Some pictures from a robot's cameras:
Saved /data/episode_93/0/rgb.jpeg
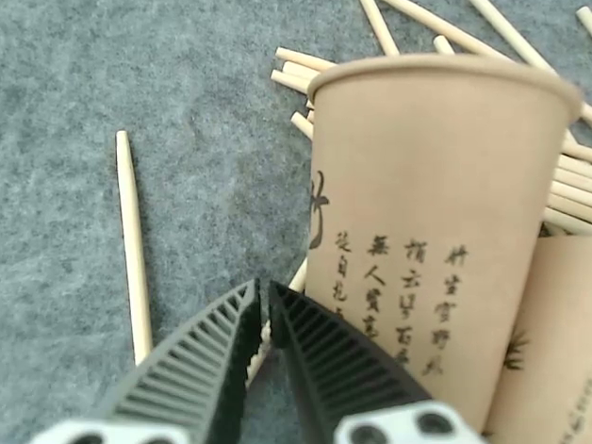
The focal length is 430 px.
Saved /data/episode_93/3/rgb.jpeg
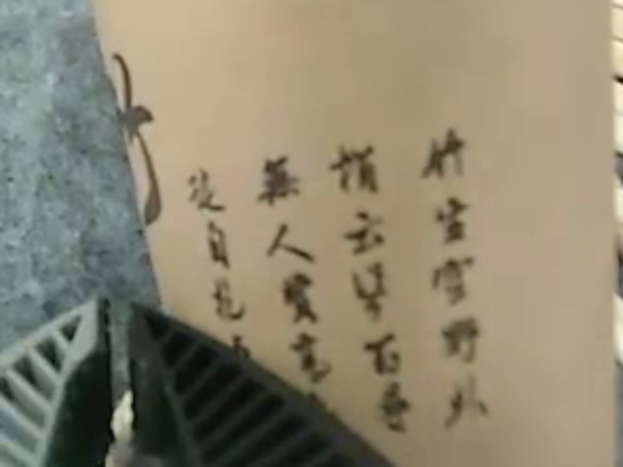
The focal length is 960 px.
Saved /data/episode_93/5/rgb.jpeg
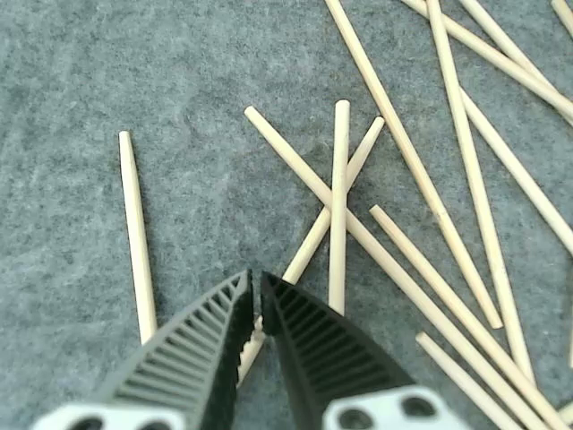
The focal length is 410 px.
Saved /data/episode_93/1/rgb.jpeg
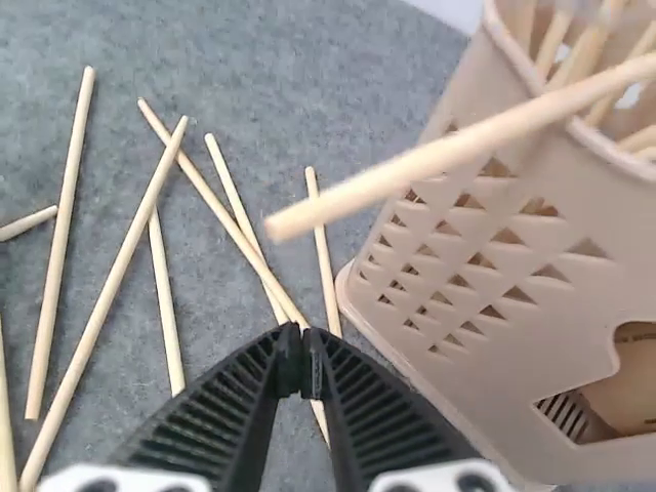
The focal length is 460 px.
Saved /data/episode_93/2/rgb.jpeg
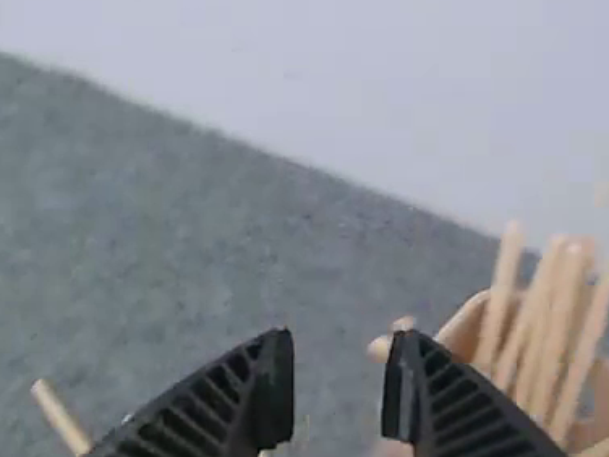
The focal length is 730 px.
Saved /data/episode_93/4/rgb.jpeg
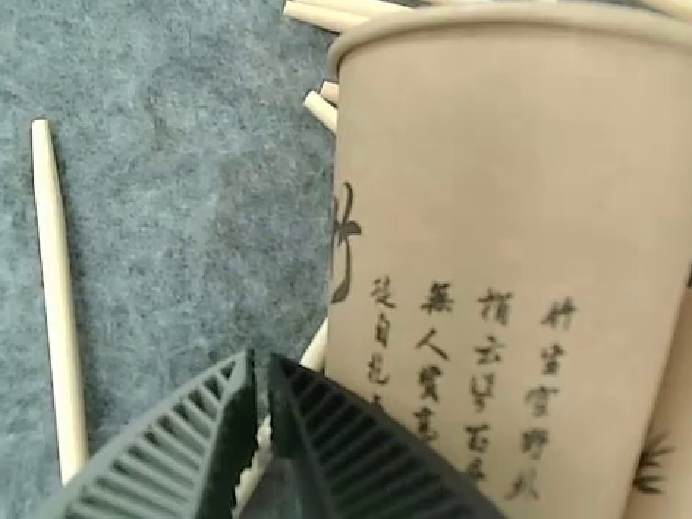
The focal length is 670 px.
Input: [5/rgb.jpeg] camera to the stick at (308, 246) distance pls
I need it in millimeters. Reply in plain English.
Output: The depth is 163 millimeters.
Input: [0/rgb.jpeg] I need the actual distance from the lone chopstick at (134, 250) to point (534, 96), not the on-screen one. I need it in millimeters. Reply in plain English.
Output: Looks like 135 millimeters.
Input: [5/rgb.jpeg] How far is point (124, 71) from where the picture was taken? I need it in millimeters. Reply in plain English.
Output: 171 millimeters or so.
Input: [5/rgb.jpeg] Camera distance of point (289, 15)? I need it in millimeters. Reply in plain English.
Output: Roughly 186 millimeters from the viewpoint.
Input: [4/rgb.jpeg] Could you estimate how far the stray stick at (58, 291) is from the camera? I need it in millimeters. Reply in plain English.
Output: 155 millimeters from the camera.
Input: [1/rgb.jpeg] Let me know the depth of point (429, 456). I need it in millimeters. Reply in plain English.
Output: 82 millimeters, roughly.
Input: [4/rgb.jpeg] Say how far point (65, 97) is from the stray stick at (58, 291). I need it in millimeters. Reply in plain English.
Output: Straight line: 49 millimeters.
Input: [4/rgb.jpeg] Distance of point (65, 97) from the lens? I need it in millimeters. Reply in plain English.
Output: It's 163 millimeters away.
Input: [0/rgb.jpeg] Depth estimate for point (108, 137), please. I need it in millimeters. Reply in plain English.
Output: Close to 163 millimeters.
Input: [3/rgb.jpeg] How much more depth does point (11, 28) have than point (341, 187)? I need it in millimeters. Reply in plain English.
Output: It's 51 millimeters farther away.
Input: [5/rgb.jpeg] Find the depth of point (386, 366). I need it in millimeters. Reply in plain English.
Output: 86 millimeters.
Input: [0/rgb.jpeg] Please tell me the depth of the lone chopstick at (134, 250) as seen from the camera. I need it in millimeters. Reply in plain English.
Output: The lone chopstick at (134, 250) sits about 158 millimeters away.
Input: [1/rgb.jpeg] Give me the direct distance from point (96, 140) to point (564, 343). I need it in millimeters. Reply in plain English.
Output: Around 235 millimeters, point to point.
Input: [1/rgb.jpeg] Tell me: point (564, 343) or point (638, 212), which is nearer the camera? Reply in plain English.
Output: That would be point (638, 212).
